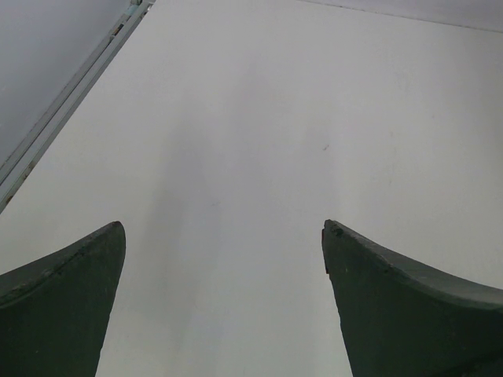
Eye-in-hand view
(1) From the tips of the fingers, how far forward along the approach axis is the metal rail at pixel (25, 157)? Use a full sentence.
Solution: The approach-axis offset between the TCP and the metal rail at pixel (25, 157) is 15.3 centimeters.
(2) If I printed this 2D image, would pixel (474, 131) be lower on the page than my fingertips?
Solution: No.
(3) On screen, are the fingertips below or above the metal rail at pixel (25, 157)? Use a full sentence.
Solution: The fingertips appear below the metal rail at pixel (25, 157) in the image.
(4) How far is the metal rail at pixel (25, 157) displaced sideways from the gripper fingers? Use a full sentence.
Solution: Centering the tool tip on the metal rail at pixel (25, 157) calls for a sideways translation of 19.5 centimeters left.
